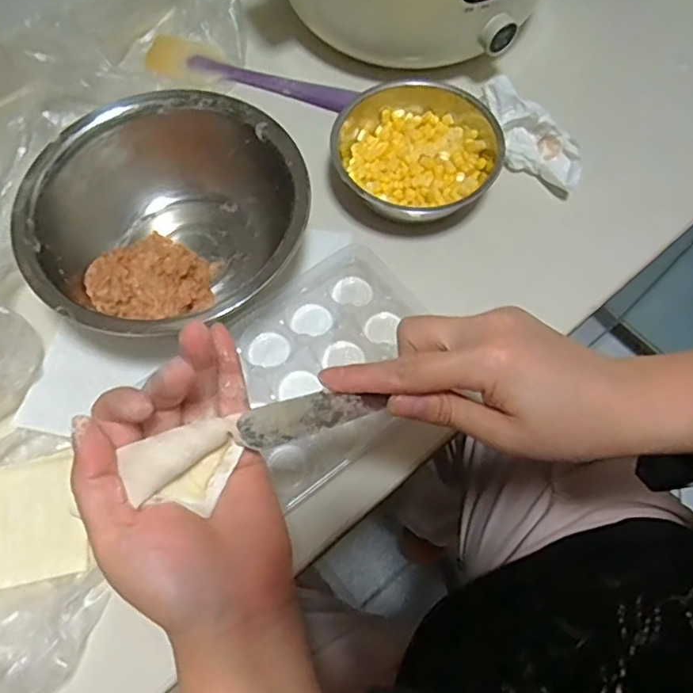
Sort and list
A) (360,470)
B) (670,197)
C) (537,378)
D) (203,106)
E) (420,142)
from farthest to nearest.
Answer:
(670,197) > (420,142) > (203,106) > (360,470) > (537,378)

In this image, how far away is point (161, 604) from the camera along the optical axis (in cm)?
22.7

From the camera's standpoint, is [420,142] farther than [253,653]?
Yes

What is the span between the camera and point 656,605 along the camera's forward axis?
0.277 meters

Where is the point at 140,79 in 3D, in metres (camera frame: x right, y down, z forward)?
(-0.188, -0.244, 0.527)

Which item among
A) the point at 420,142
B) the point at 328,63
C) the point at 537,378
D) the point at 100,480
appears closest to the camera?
the point at 100,480

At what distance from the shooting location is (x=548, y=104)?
0.800m

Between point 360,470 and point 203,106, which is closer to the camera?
point 360,470

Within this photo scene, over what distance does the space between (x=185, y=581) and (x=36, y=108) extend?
0.520 metres

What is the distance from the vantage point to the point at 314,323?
47.6 cm

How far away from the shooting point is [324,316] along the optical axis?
18.85 inches

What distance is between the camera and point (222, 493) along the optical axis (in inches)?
10.48

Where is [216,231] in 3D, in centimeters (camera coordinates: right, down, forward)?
(-11.5, -10.2, 51.5)

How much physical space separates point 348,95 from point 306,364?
11.19 inches

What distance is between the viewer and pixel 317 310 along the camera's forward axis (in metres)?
0.481

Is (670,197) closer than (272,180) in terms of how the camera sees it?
No

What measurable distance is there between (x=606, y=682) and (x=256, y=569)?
0.160m

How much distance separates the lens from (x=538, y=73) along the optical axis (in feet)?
2.536

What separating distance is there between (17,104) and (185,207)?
217 mm

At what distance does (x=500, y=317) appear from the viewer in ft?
0.943

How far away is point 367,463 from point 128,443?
8.19 inches

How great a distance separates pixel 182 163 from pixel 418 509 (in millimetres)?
594

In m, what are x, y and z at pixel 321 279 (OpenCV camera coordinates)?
(-0.021, -0.056, 0.484)
